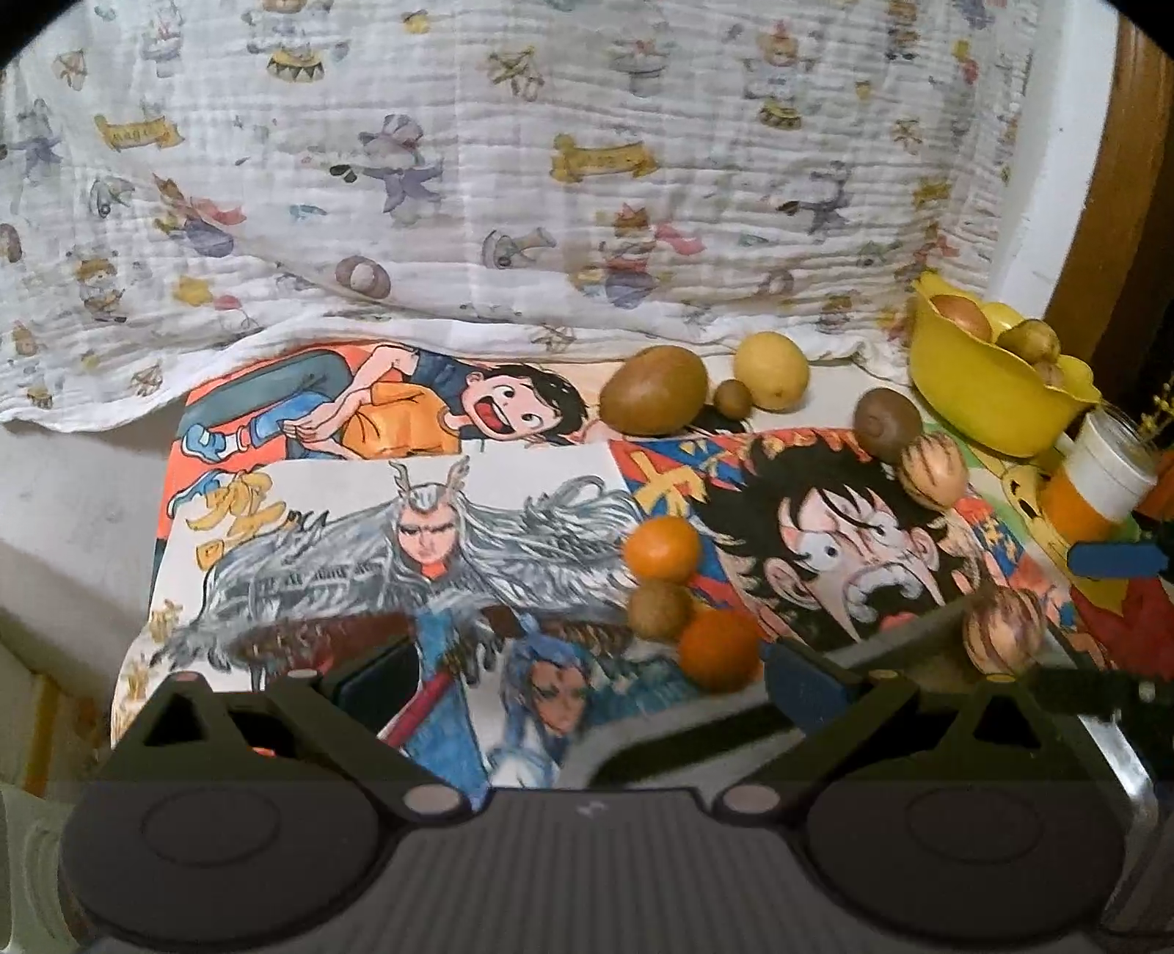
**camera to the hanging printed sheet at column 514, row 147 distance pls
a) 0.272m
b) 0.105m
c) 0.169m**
a

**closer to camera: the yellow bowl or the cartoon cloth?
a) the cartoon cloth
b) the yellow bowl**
a

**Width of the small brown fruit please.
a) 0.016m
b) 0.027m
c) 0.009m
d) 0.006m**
b

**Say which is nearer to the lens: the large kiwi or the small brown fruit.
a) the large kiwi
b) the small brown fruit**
b

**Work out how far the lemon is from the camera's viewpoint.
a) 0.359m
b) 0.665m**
a

